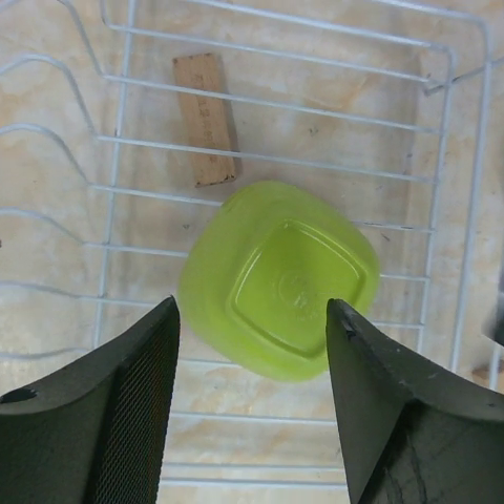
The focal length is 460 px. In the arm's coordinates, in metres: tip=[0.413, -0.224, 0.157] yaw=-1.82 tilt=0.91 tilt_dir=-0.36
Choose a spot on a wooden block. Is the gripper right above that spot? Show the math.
Wooden block: at (206, 118)
Going straight down, the gripper lands at: (234, 297)
Gap right in the picture ≈ -0.011 m
Gap up in the picture ≈ 0.101 m
Picture right, in the arm's axes = (cos(yaw), sin(yaw)) = (cos(-1.82), sin(-1.82)) = (-0.247, -0.969)
Picture up, in the arm's axes = (-sin(yaw), cos(yaw)) = (0.969, -0.247)
Move = gap right · picture right + gap up · picture up = -0.011 · (-0.247, -0.969) + 0.101 · (0.969, -0.247) = (0.101, -0.014) m
Target = tip + move = (0.413, -0.224) + (0.101, -0.014) = (0.514, -0.238) m
Length of the move = √(0.101² + (-0.014)²) = 0.102 m
Lined up (within 0.02 m)? 0.102 ≥ 0.02, so no
